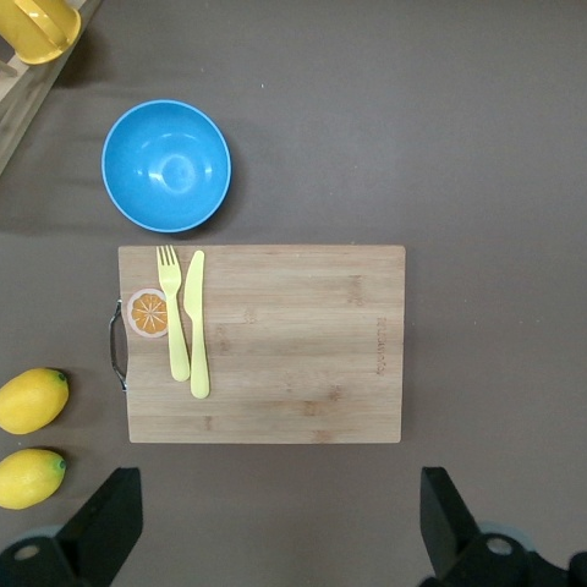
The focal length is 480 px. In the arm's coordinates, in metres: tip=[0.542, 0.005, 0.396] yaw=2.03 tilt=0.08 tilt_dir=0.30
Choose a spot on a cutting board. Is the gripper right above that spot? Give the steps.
Cutting board: pixel (303, 321)
Going straight down, the gripper lands at: (307, 297)
Gap right in the image ≈ -0.004 m
Gap up in the image ≈ -0.027 m
Image right, in the arm's axes = (cos(yaw), sin(yaw)) = (cos(2.03), sin(2.03)) = (-0.443, 0.896)
Image up, in the arm's axes = (-sin(yaw), cos(yaw)) = (-0.896, -0.443)
Move = gap right × image right + gap up × image up = -0.004 × (-0.443, 0.896) + (-0.027) × (-0.896, -0.443) = (0.026, 0.008) m
Goal = tip + move = (0.542, 0.005) + (0.026, 0.008) = (0.568, 0.013) m
Distance to move = √(0.026² + 0.008²) = 0.027 m
Lined up (within 0.02 m)? 0.027 ≥ 0.02, so no
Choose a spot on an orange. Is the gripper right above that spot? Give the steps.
Orange: pixel (146, 308)
Going straight down, the gripper lands at: (307, 297)
Gap right in the image ≈ -0.187 m
Gap up in the image ≈ -0.009 m
Image right, in the arm's axes = (cos(yaw), sin(yaw)) = (cos(2.03), sin(2.03)) = (-0.443, 0.896)
Image up, in the arm's axes = (-sin(yaw), cos(yaw)) = (-0.896, -0.443)
Move = gap right × image right + gap up × image up = -0.187 × (-0.443, 0.896) + (-0.009) × (-0.896, -0.443) = (0.091, -0.164) m
Goal = tip + move = (0.542, 0.005) + (0.091, -0.164) = (0.633, -0.159) m
Distance to move = √(0.091² + (-0.164)²) = 0.188 m
Lined up (within 0.02 m)? 0.188 ≥ 0.02, so no
